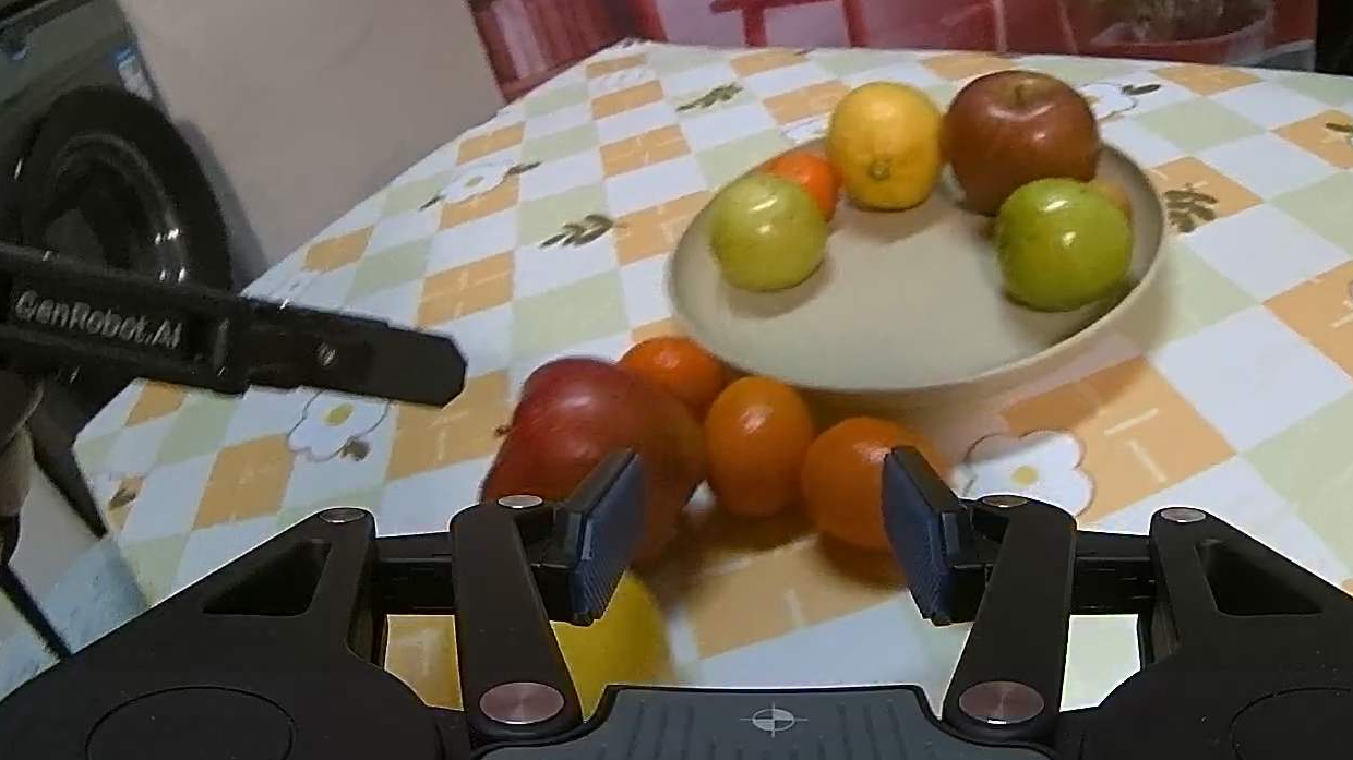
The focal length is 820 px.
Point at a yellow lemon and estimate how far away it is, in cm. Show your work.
Position in the image: (883, 144)
Endpoints: (884, 82), (884, 209)
Size in pixels = 209 - 82 = 127 px
Physical size ~ 5.6 cm
Distance from the camera = focal length * physical size / size in pixels = 820 * 5.6 / 127 = 36.2 cm
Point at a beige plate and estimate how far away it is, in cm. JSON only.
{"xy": [907, 316], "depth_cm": 29.8}
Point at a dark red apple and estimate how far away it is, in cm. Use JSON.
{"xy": [1016, 129], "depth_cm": 30.1}
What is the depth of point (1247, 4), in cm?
103.4
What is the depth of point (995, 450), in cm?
23.8
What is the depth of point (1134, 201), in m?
0.30
